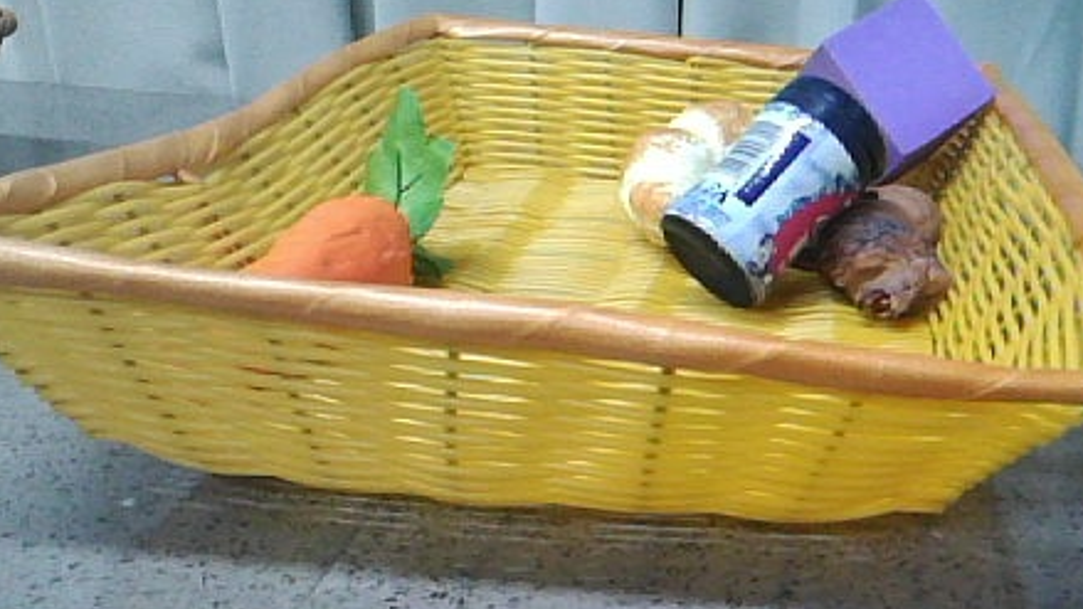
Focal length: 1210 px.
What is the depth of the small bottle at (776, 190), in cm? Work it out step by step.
True size ≈ 8.5 cm
Endpoints: (694, 275), (859, 105)
Size in pixels = √((859 - 694)² + (275 - 105)²) = 237 px
Depth = focal length × true size / size in pixels = 1210 × 8.5 / 237 = 43.4 cm
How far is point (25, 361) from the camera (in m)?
0.276
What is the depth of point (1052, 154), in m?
0.418
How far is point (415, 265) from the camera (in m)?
0.437
